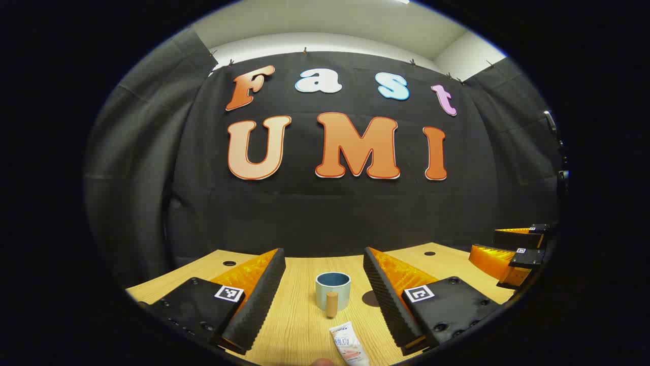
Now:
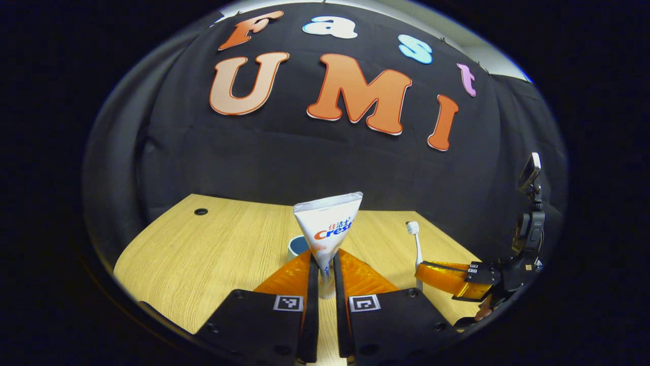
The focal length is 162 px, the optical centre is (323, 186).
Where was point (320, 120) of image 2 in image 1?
[328, 178]
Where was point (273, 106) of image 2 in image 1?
[286, 169]
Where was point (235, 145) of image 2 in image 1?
[261, 205]
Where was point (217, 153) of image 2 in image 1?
[245, 211]
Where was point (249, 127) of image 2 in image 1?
[268, 191]
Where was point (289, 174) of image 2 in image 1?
[307, 226]
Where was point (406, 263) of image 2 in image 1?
hidden
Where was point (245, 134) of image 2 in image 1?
[268, 197]
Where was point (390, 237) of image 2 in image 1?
hidden
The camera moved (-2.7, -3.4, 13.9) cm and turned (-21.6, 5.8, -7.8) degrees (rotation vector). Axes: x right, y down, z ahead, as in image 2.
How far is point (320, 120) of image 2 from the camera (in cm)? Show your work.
Match in image 1: (328, 178)
Lens distortion: too large to triangulate
Depth by eye ≈ 54.9 cm
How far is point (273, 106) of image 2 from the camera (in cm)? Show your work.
Match in image 1: (286, 169)
Lens distortion: too large to triangulate
Depth by eye ≈ 50.6 cm
